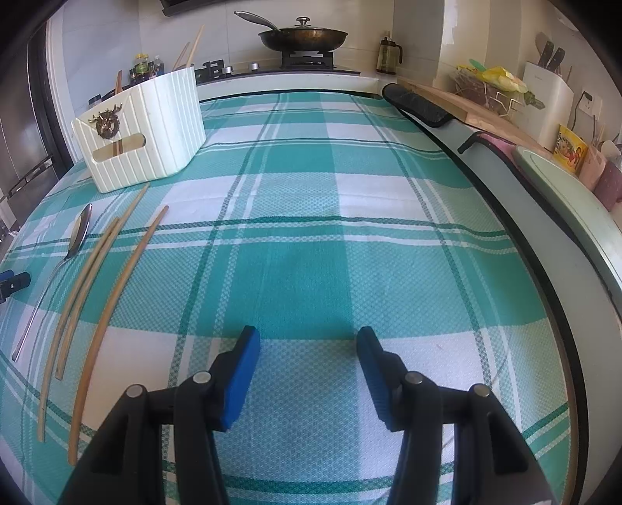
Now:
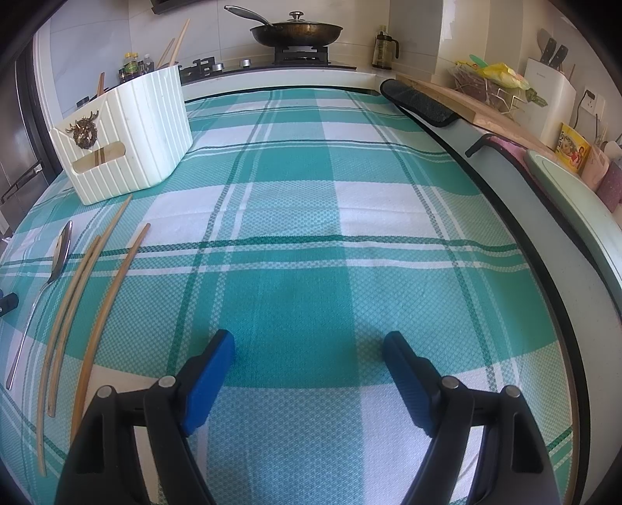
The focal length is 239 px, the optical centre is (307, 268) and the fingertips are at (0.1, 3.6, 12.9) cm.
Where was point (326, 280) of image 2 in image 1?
[325, 251]
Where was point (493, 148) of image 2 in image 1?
[483, 144]
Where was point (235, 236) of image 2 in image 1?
[246, 216]
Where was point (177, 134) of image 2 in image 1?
[192, 130]
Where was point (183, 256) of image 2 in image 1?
[199, 232]
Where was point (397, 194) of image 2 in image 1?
[392, 184]
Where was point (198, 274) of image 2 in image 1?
[213, 246]
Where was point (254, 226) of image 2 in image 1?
[263, 208]
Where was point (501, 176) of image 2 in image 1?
[491, 170]
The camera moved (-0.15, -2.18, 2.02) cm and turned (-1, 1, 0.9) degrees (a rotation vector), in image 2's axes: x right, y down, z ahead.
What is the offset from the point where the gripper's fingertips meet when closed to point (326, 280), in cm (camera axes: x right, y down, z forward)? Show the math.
In image 1: (325, 251)
Lens distortion: small
Corrected for the turn = (325, 251) rotated by (1, -1, -0.9) degrees = (321, 247)
Shift in y = 247 - 280 = -33 px
Pixels from centre = 247 - 268 = -21 px
Depth = (focal length * move down - pixels from centre * move ahead) / shift = (239 * (-2.18) - (-21) * 2.02) / (-33) = (-521.02 - (-42.42)) / (-33) = -478.6 / (-33) = 14.5 cm
Right of the camera = (x - centre x) * depth / focal length = (326 - 307) * 14.5 / 239 = 1.2 cm
Down from the camera = (y - centre y) * depth / focal length = (280 - 268) * 14.5 / 239 = 0.7 cm
Offset = (right, down, depth) - fingertips = (1.2, 0.7, 14.5) - (0.1, 3.6, 12.9) = (1.1, -2.9, 1.6) cm
If I closed now, would that point be between the fingertips? no
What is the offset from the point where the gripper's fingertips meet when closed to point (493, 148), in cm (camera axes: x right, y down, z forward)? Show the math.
In image 1: (483, 144)
Lens distortion: too large to triangulate
Depth by eye ≈ 16.9 cm
Right of the camera ≈ 19.6 cm
Down from the camera ≈ -12.7 cm
Offset = (right, down, depth) - fingertips = (19.6, -12.7, 16.9) - (0.1, 3.6, 12.9) = (19.5, -16.3, 4.0) cm
If I closed now, would that point be between the fingertips? no
